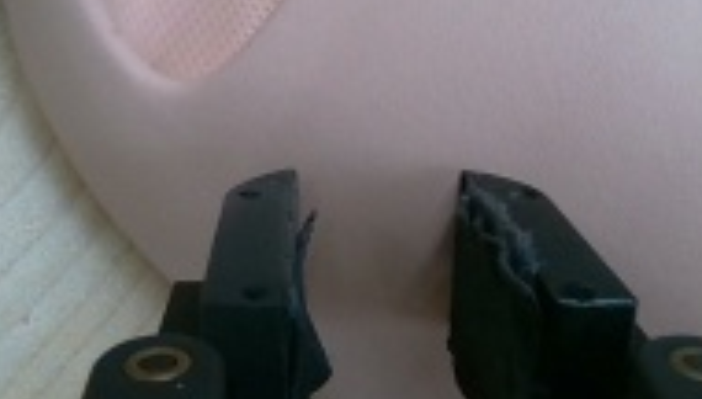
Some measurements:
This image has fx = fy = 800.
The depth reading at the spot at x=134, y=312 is 14.3 cm.
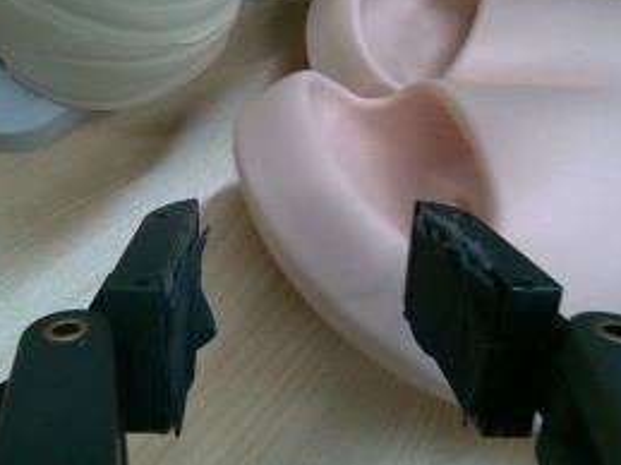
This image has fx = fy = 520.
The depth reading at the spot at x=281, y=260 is 16.0 cm.
